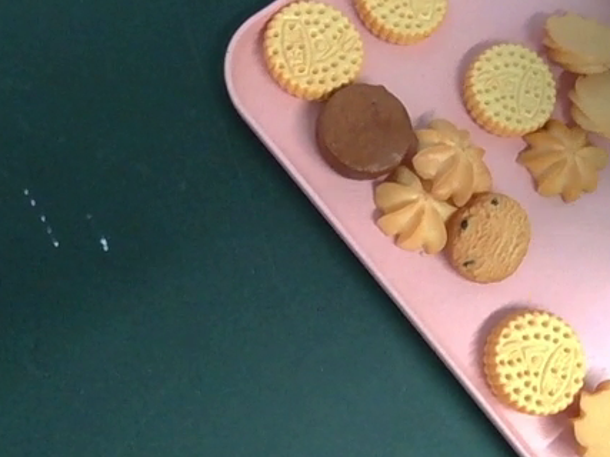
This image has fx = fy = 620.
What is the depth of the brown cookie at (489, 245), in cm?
28.2
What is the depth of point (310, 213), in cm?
29.0
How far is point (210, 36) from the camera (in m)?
0.298
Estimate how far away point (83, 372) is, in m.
0.262
